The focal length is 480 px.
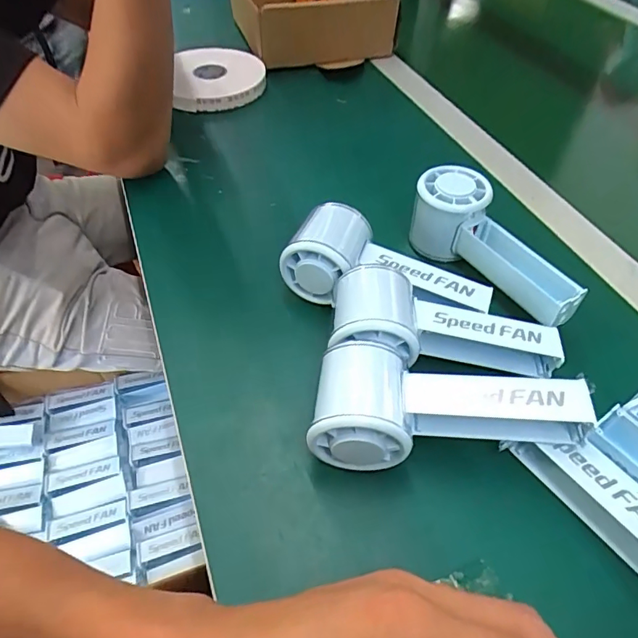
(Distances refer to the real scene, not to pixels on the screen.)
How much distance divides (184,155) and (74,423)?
46.3cm

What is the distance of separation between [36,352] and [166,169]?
0.332 metres

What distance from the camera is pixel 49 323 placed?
2.012 ft

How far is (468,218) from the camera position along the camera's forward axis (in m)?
0.368

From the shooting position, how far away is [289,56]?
67.5cm

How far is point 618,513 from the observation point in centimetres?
25.2

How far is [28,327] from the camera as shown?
0.613 meters

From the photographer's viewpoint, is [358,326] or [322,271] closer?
[358,326]

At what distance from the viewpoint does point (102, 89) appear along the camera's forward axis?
603 millimetres

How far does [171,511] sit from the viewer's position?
2.127ft

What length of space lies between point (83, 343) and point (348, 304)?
1.438ft

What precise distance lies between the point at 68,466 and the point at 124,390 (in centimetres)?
13.2

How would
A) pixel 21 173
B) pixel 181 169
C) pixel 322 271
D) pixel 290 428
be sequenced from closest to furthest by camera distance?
pixel 290 428
pixel 322 271
pixel 181 169
pixel 21 173

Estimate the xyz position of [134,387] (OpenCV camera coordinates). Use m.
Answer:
(-0.297, 0.110, 0.773)

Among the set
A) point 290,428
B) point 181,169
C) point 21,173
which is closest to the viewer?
point 290,428

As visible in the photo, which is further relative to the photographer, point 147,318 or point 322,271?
point 147,318

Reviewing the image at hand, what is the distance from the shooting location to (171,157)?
1.605 ft

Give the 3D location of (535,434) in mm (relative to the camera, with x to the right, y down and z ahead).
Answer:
(120, 64, 268)

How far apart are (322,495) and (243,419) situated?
0.071 metres

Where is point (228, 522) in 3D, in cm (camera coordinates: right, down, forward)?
(-5.1, 11.5, 27.2)

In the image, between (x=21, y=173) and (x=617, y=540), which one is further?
(x=21, y=173)

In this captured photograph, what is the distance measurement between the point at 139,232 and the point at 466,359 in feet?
1.040

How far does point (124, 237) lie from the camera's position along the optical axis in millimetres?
773
